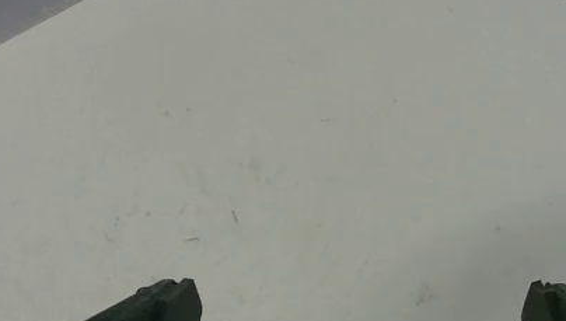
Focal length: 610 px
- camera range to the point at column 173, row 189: 0.41 metres.
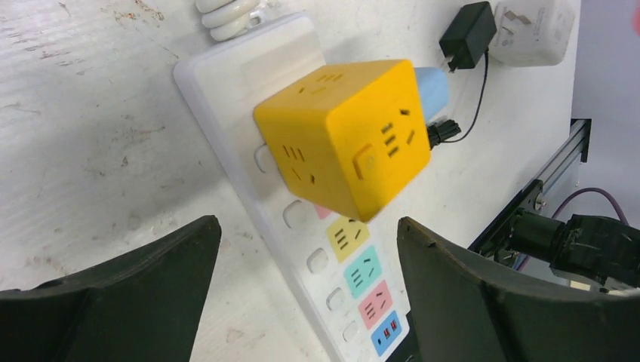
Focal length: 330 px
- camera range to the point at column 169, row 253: 0.10 metres.
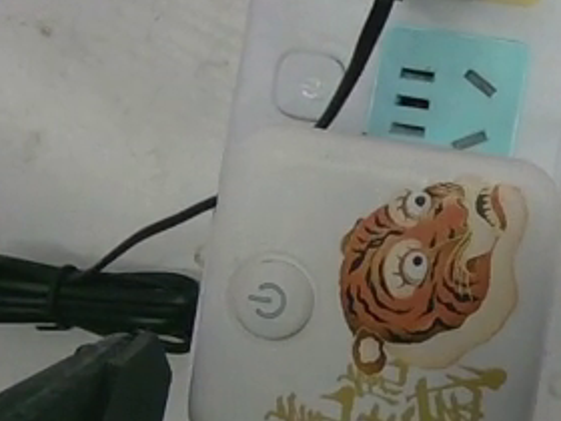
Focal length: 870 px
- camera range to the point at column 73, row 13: 0.25 metres.
